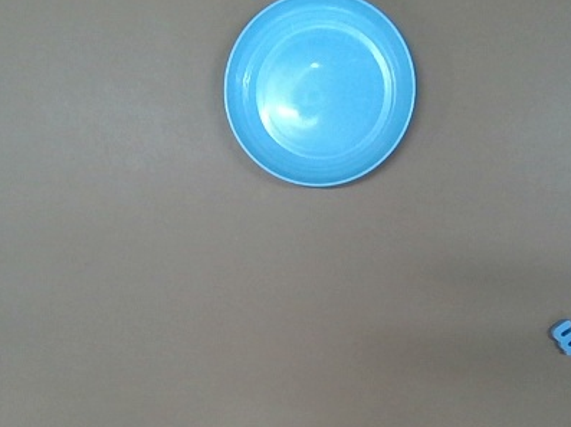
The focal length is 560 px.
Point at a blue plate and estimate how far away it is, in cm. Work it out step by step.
Pixel: (320, 71)
Opposite edges: (251, 156), (387, 20)
Size in the image = sqrt((387 - 251)^2 + (156 - 20)^2) = 192 px
Actual size ≈ 19.8 cm
Distance = focal length * actual size / size in the image = 560 * 19.8 / 192 = 57.8 cm
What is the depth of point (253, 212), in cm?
62.4
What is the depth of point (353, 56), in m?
0.591
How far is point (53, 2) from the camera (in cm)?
60.8
